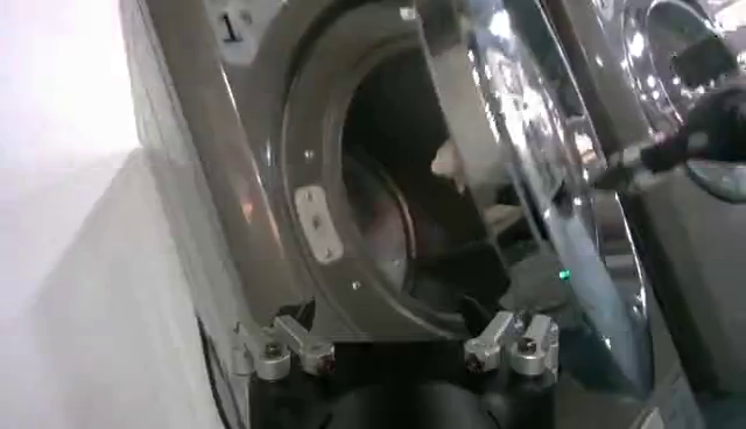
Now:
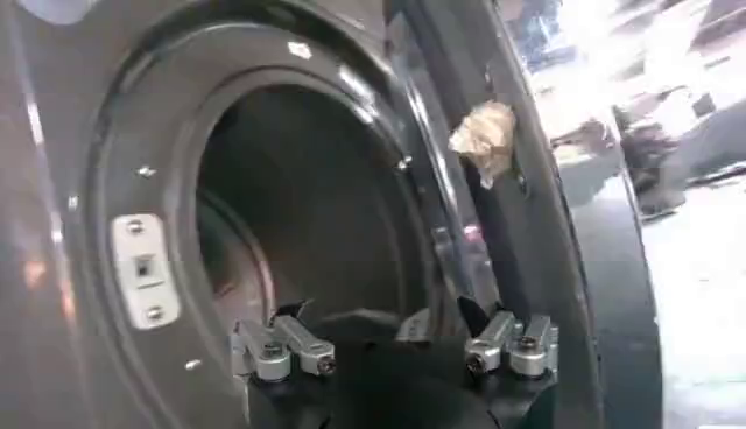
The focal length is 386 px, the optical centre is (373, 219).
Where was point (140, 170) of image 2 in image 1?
[305, 154]
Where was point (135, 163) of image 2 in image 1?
[301, 149]
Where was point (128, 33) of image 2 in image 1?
[283, 55]
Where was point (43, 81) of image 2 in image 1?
[243, 109]
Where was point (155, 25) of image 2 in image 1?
[298, 41]
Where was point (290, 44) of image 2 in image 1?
[401, 10]
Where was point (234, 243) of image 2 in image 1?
[377, 187]
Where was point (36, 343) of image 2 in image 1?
[270, 277]
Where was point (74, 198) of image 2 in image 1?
[272, 185]
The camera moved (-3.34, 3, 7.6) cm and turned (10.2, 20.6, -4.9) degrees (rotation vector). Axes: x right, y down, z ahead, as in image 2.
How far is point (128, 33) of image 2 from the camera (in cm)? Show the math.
Match in image 1: (283, 55)
Lens distortion: small
With the camera's turn undone = (283, 55) rotated by (-10.2, -20.6, 4.9) degrees = (141, 99)
Disparity in y = 99 − 33 = 66 px
Pixels from centre = 99 − 219 = -120 px
Depth = (focal length × move down − pixels from centre × move ahead) ÷ disparity = (386 × 3 − (-120) × 7.6) ÷ 66 = (1158 − (-912)) ÷ 66 = 2070 ÷ 66 = 31.4 cm
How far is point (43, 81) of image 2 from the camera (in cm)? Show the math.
Match in image 1: (243, 109)
Lens distortion: small
With the camera's turn undone = (243, 109) rotated by (-10.2, -20.6, 4.9) degrees = (78, 147)
Disparity in y = 147 − 81 = 66 px
Pixels from centre = 147 − 219 = -72 px
Depth = (focal length × move down − pixels from centre × move ahead) ÷ disparity = (386 × 3 − (-72) × 7.6) ÷ 66 = (1158 − (-547.2)) ÷ 66 = 1705.2 ÷ 66 = 25.8 cm
